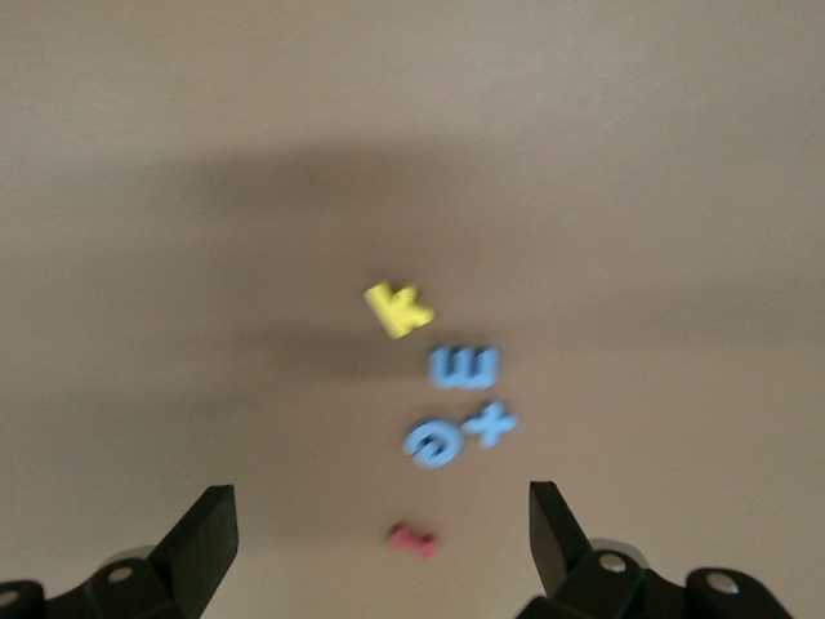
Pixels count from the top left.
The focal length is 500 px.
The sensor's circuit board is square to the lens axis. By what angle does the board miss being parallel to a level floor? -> about 21 degrees
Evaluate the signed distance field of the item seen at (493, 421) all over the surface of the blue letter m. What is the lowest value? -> about 12 millimeters
